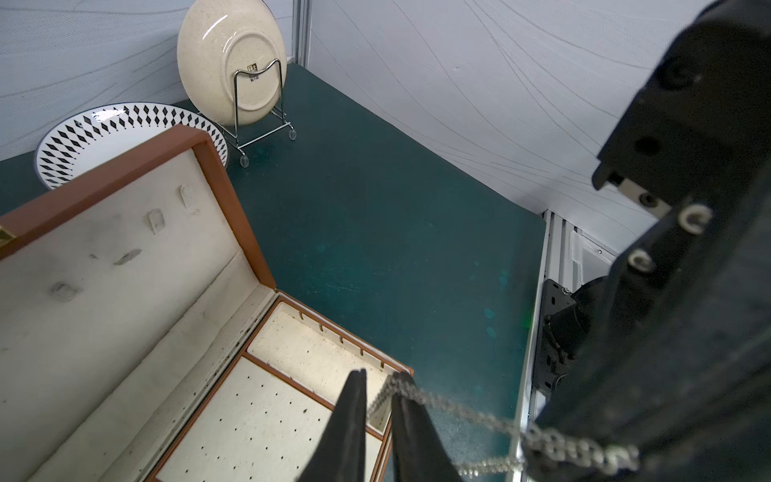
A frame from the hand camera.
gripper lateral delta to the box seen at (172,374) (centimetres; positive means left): 16.7
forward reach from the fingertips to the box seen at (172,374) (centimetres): 8.3
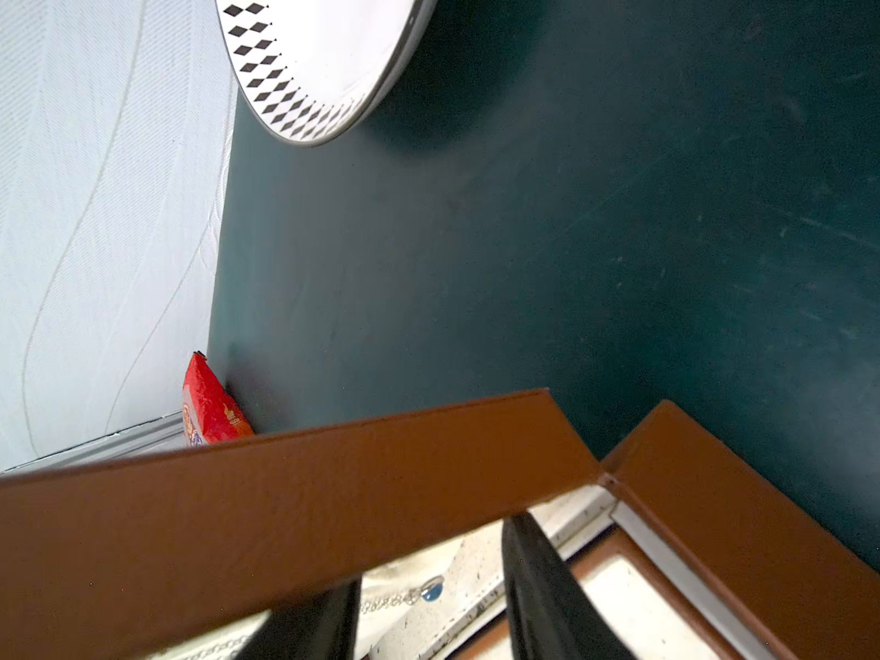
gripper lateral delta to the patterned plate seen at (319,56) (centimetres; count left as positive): 7.0
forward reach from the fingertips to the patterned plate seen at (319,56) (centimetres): 21.6
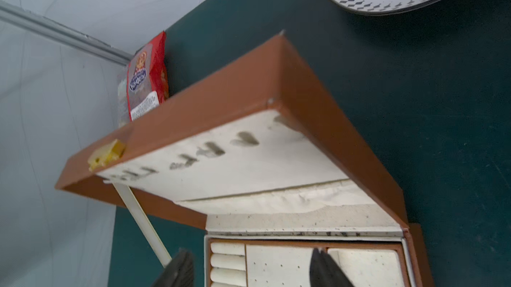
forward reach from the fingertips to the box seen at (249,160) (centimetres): 5.2
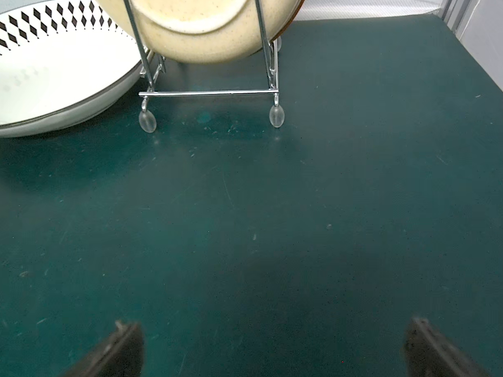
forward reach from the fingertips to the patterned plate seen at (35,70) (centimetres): 26.6
